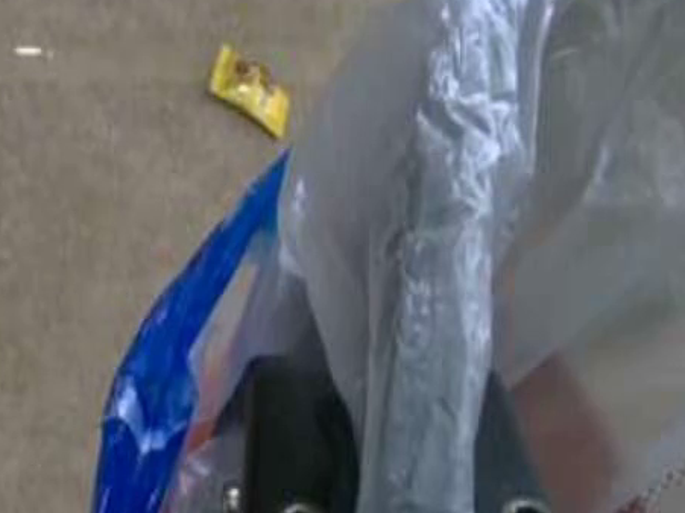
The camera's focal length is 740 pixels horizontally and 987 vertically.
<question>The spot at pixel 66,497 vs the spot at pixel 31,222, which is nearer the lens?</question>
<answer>the spot at pixel 66,497</answer>
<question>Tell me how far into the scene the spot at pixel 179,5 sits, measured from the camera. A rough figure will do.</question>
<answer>~30 inches</answer>
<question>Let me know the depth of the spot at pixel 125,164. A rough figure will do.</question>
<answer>~25 inches</answer>
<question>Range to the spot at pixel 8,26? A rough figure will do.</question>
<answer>~26 inches</answer>
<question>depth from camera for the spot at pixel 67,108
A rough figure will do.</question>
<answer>~25 inches</answer>
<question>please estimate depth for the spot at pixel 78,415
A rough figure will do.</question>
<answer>~20 inches</answer>
